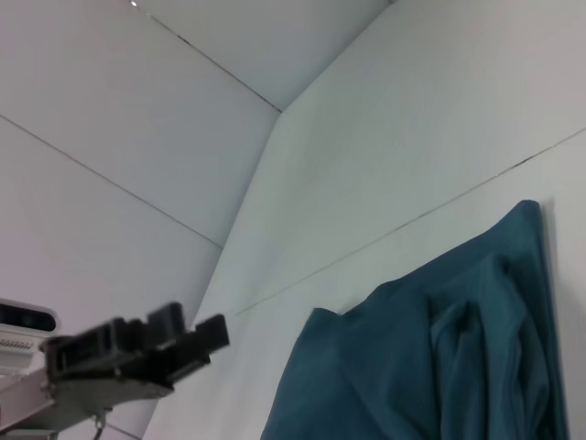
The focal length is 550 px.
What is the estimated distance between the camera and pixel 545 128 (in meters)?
0.451

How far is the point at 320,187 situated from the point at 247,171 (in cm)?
40.3

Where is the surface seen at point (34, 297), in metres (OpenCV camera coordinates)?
(-0.421, 0.120, 0.891)

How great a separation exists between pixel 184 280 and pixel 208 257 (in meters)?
0.070

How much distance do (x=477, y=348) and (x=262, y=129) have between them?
957 mm

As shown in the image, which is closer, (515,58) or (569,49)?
(569,49)

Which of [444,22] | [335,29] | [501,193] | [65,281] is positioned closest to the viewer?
[501,193]

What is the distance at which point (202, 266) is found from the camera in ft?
3.505

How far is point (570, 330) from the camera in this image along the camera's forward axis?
1.074 feet

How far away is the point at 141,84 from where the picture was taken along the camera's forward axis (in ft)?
3.622

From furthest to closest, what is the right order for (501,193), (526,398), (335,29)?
(335,29), (501,193), (526,398)

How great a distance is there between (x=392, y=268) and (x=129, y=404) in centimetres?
59.2

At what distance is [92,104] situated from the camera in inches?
40.86

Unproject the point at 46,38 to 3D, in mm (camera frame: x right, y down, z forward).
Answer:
(-461, -333, 1021)

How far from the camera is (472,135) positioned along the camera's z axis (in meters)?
0.540

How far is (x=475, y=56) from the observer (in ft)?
2.051

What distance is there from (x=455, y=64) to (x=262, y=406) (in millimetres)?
448

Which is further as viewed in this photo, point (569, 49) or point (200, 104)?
point (200, 104)

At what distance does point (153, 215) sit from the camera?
3.425ft

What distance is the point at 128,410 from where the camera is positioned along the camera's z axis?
914mm

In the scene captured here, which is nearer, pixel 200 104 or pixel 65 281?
pixel 65 281

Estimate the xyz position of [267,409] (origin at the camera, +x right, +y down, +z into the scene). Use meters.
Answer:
(-0.033, 0.197, 0.586)

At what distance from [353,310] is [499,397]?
8.62 inches
